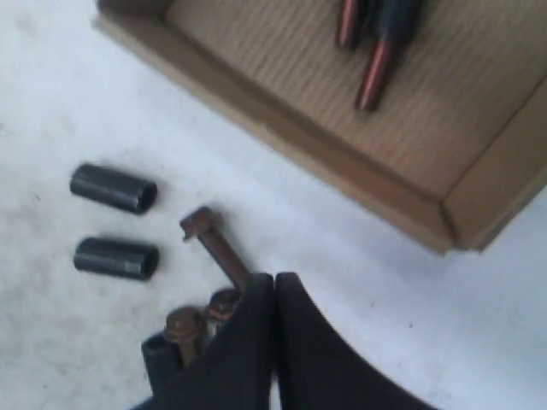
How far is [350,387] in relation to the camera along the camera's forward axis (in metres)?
0.07

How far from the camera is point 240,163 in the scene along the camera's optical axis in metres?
0.20

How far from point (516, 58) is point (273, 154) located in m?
0.11

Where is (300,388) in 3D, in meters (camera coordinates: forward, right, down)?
(0.065, 0.004, 0.031)

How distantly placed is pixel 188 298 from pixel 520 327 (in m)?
0.15

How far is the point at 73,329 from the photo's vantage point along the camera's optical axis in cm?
23.1

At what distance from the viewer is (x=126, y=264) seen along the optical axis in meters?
0.20

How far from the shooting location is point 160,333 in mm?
219

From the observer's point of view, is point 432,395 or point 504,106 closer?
point 504,106

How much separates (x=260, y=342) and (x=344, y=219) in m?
0.12

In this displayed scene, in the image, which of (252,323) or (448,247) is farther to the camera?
(448,247)

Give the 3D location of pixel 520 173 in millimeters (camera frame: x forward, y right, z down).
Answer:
(144, 84, -4)

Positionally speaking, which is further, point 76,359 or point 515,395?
point 76,359

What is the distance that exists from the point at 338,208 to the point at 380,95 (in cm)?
5.3

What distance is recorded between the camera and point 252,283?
0.11 m

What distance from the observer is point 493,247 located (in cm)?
18.0

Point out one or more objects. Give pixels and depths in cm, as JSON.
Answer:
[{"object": "copper-coloured metal bolt", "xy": [218, 243], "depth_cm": 19.2}, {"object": "shallow brown cardboard box", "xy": [342, 183], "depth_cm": 15.0}]

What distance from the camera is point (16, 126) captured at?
0.22 meters
